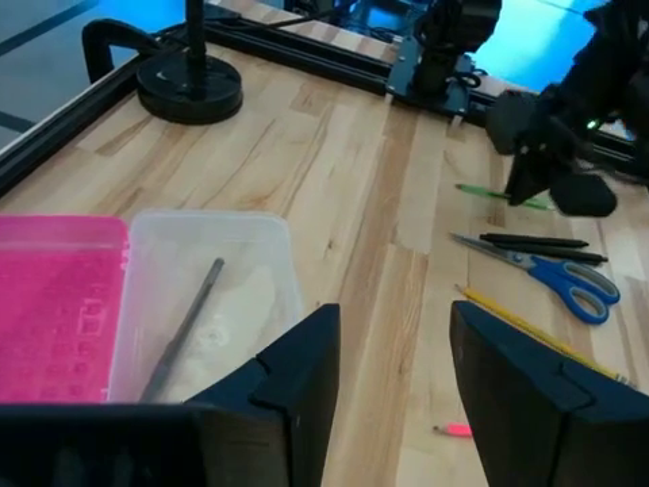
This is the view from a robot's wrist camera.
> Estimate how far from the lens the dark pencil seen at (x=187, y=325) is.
0.360 metres.
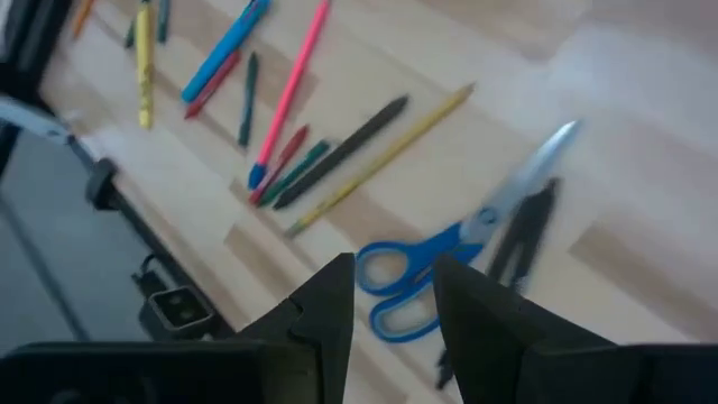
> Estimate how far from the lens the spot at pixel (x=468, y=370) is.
0.081 metres.
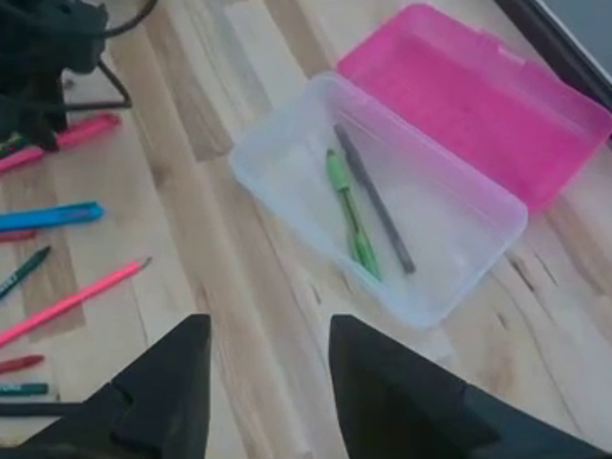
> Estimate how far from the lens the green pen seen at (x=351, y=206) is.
0.474 metres.
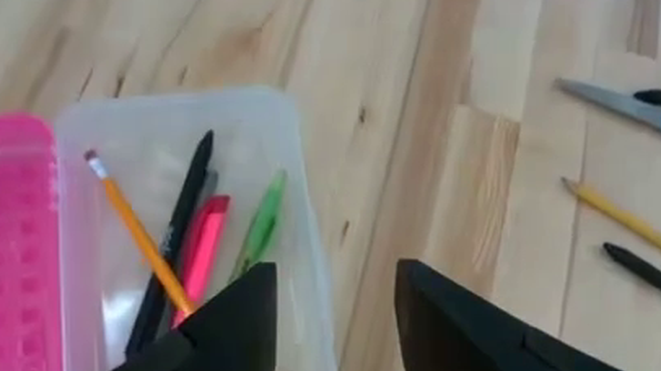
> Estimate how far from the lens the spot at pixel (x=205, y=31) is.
0.347 metres.
